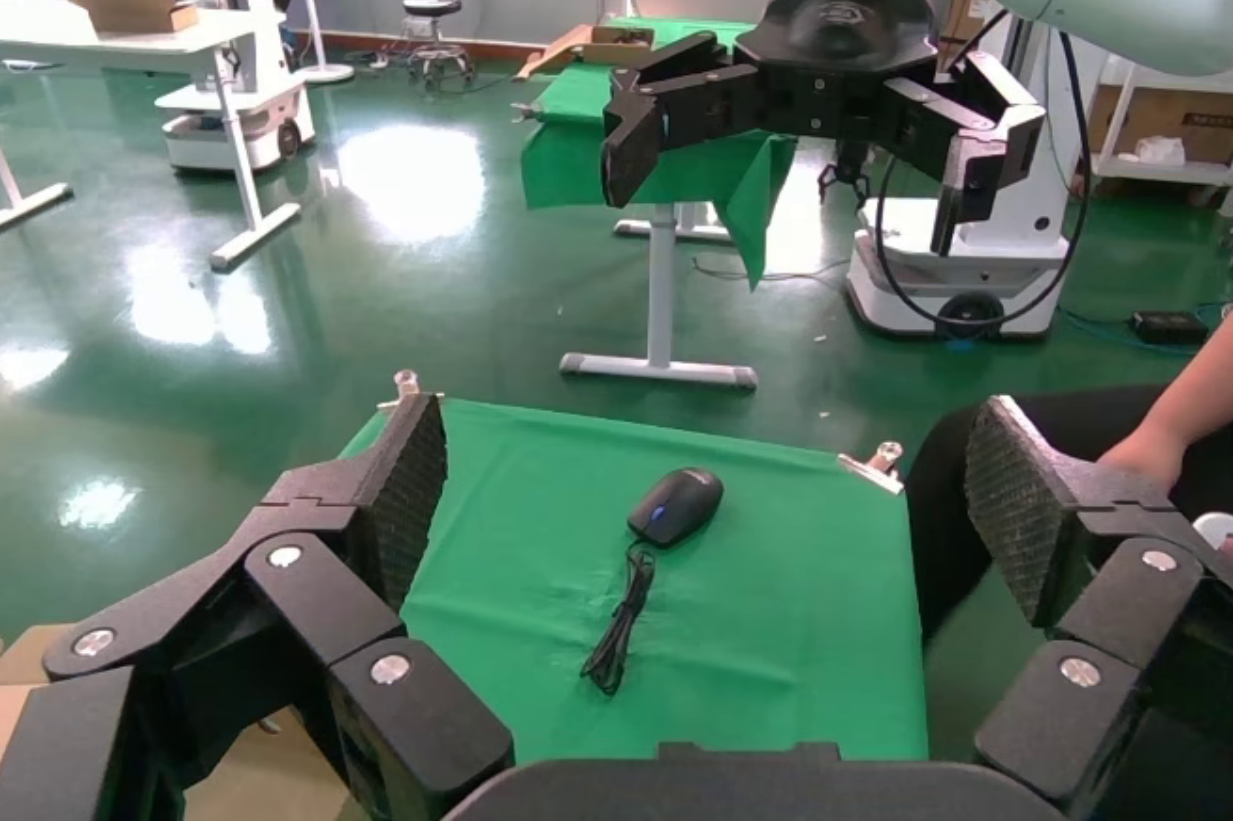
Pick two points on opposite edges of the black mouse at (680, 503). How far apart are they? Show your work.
Physical span ≈ 8.6 cm
Endpoints: (645, 539), (711, 473)
Span in pixels = sqrt((711 - 645)^2 + (539 - 473)^2) = 93 px
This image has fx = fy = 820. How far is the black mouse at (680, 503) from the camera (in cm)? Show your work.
Depth = focal length * physical span / span in pixels = 820 * 8.6 / 93 = 75.8 cm
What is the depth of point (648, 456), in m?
0.852
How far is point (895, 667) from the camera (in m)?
0.638
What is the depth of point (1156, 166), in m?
3.040
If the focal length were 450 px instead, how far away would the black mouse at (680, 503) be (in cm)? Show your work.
Depth = focal length * physical span / span in pixels = 450 * 8.6 / 93 = 41.6 cm
